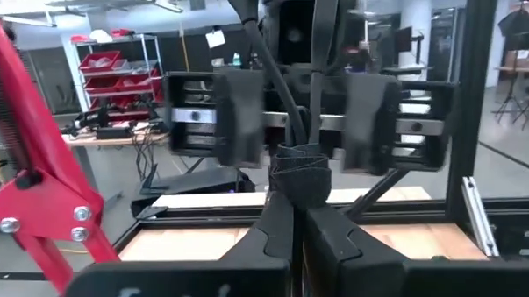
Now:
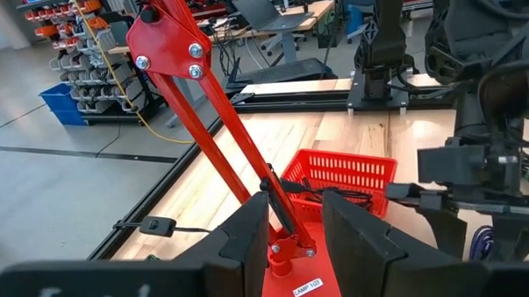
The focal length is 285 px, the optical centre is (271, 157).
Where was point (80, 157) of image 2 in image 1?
out of view
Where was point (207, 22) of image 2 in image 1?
[127, 124]
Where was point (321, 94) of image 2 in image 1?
[236, 209]
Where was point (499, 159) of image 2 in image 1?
moved
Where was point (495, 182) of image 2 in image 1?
moved
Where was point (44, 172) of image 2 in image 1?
out of view
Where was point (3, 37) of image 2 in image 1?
out of view
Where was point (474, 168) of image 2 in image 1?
moved
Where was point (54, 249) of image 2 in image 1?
out of view
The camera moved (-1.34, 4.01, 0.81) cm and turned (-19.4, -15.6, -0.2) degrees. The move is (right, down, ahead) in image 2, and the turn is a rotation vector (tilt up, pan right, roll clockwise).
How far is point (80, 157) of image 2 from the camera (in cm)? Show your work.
Match in image 1: out of view, so can't triangulate
Depth: about 269.4 cm
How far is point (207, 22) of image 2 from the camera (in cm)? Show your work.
Match in image 1: (127, 124)
Lens distortion: small
Without the rotation = (127, 124) rotated by (19.4, 15.6, 0.2) degrees = (206, 26)
Disparity in y = 26 - 22 = 4 px, too small to triangulate
Depth: about 219.1 cm
